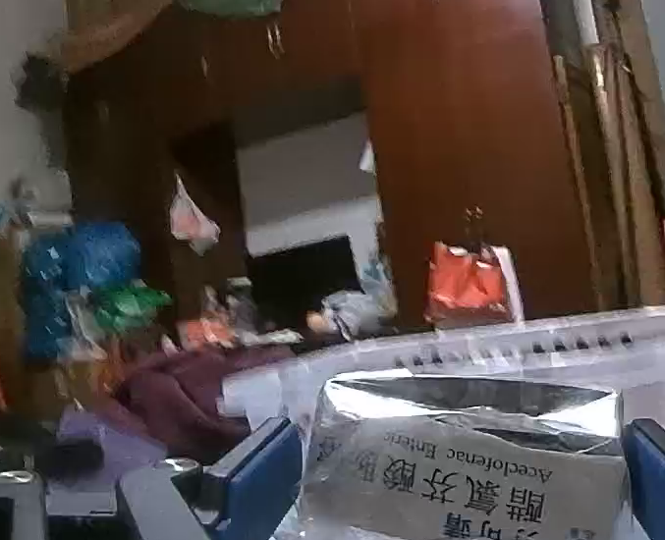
**Question:** Could you estimate how far the silver medicine box at pixel (471, 468) is from the camera?
**Answer:** The silver medicine box at pixel (471, 468) sits 0.12 meters from the camera.

**Question:** Compute the depth of pixel (349, 10) in camera coordinates.
**Answer:** Pixel (349, 10) sits 2.95 meters from the camera.

